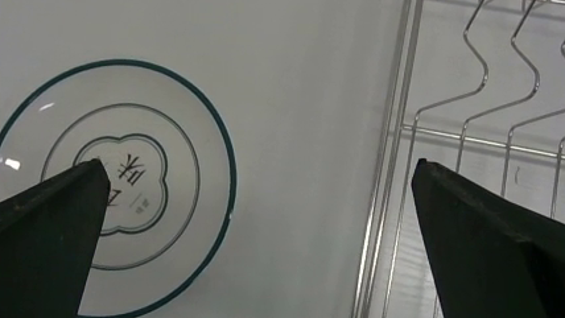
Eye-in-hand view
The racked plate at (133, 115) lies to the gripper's left.
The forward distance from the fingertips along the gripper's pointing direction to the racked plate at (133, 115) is 161 millimetres.
